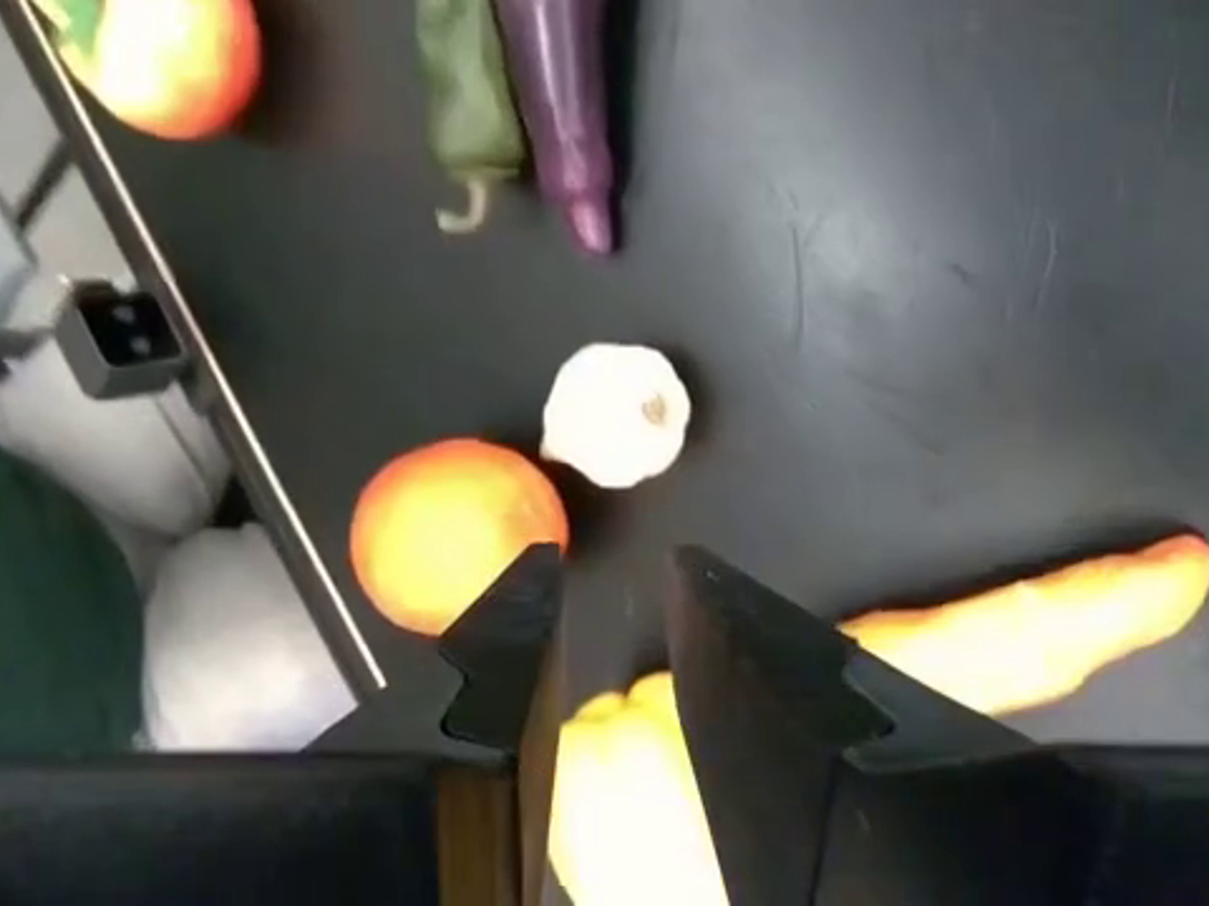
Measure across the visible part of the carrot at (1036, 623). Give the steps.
True size ≈ 3.0 cm
Endpoints: (1026, 582), (1055, 697)
Apparent size = √((1055 − 1026)² + (697 − 582)²) = 119 px
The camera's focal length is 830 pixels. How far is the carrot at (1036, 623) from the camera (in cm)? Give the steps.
Distance from the camera = focal length × true size / apparent size = 830 × 3.0 / 119 = 20.9 cm
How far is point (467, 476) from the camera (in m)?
0.280
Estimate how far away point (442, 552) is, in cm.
27.1
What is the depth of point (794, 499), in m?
0.271
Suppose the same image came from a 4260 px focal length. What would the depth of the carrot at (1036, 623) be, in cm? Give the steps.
Distance from the camera = focal length × true size / apparent size = 4260 × 3.0 / 119 = 107.4 cm
